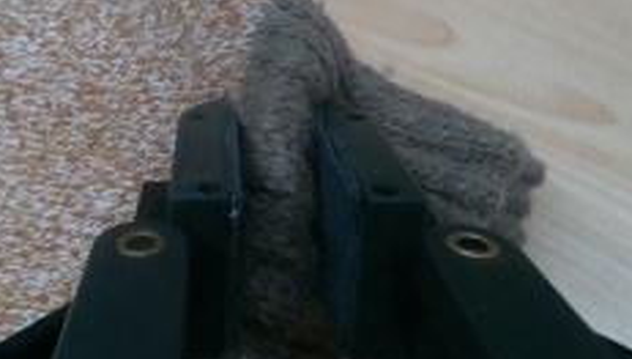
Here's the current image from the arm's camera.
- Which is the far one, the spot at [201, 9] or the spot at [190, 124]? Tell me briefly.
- The spot at [201, 9], by depth.
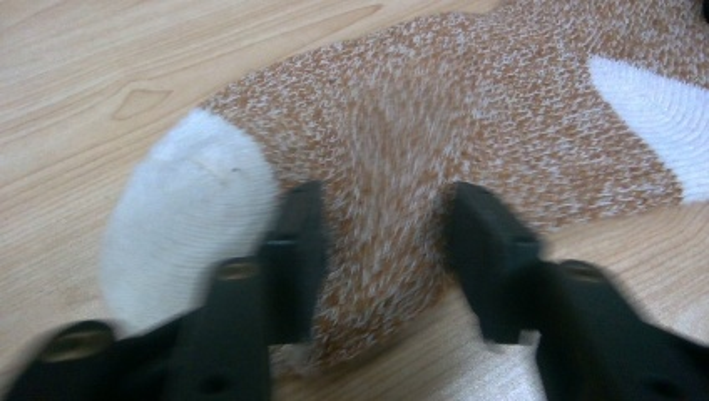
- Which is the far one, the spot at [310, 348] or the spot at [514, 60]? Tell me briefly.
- The spot at [514, 60], by depth.
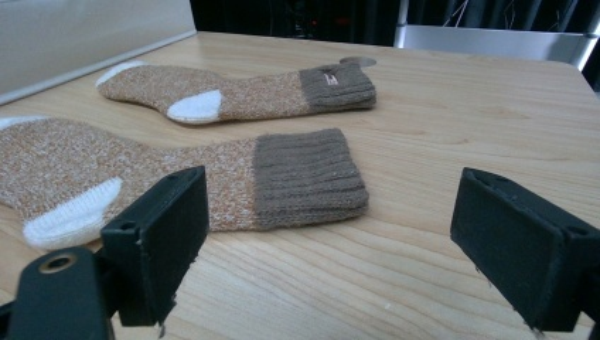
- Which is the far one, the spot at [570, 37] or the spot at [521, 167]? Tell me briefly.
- The spot at [570, 37], by depth.
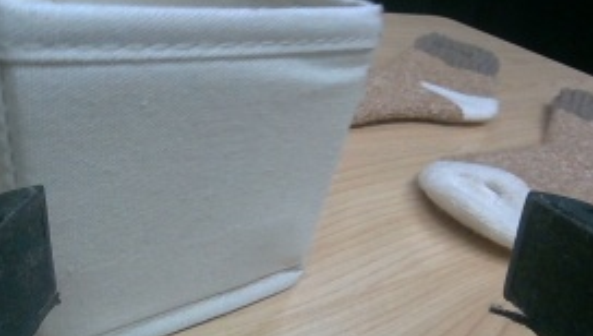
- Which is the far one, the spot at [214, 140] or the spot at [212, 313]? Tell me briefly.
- The spot at [212, 313], by depth.
